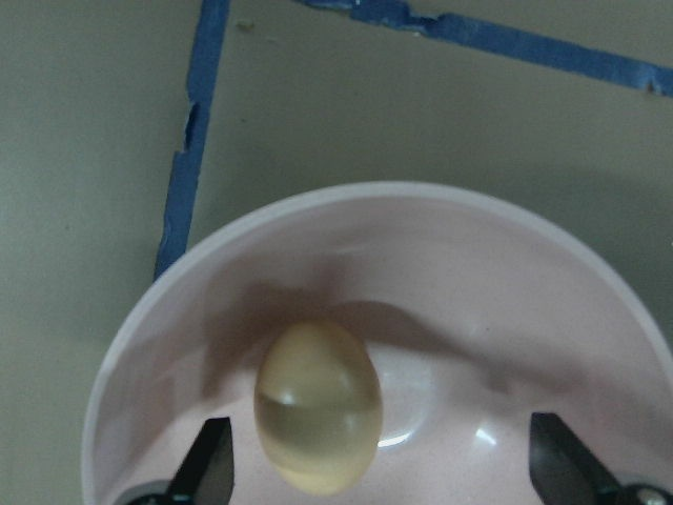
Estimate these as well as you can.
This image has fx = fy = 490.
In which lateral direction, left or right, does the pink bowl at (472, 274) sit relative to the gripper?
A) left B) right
B)
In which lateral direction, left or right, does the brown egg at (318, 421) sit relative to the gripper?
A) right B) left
B)
